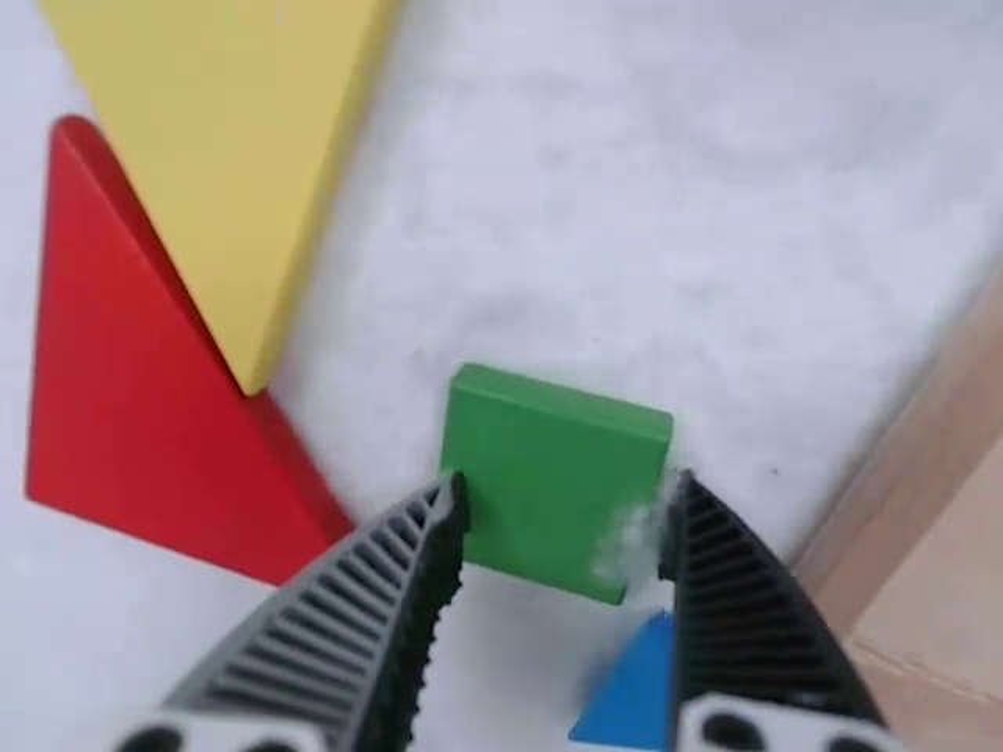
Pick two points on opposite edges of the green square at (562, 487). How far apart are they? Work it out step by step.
Actual size ~ 3.4 cm
Edge pixels: (440, 456), (636, 507)
Size in the image = sqrt((636 - 440)**2 + (507 - 456)**2) = 203 px
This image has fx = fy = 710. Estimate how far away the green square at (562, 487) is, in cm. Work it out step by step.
Distance = focal length * actual size / size in the image = 710 * 3.4 / 203 = 11.9 cm
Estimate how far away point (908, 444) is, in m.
0.12
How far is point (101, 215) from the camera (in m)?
0.11
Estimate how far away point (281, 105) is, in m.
0.10
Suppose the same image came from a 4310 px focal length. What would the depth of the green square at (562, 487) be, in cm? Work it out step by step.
Distance = focal length * actual size / size in the image = 4310 * 3.4 / 203 = 72.2 cm
